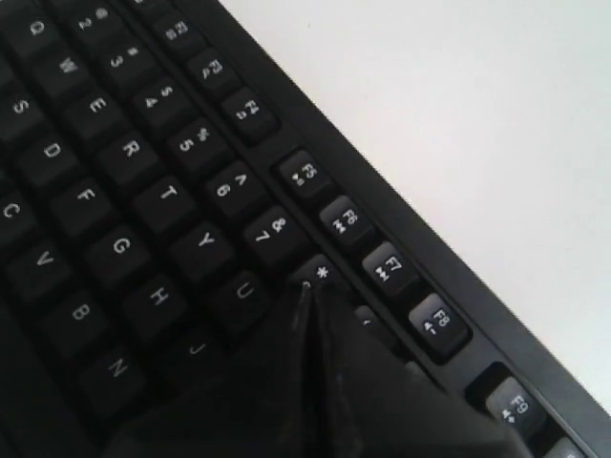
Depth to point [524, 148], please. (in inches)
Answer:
7.0 inches
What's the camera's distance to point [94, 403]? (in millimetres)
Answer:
123 millimetres
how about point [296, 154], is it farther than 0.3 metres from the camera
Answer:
nope
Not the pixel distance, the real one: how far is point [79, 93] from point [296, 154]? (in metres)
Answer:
0.072 metres
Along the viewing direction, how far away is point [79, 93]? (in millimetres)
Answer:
152 millimetres
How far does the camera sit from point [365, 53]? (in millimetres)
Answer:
189 millimetres
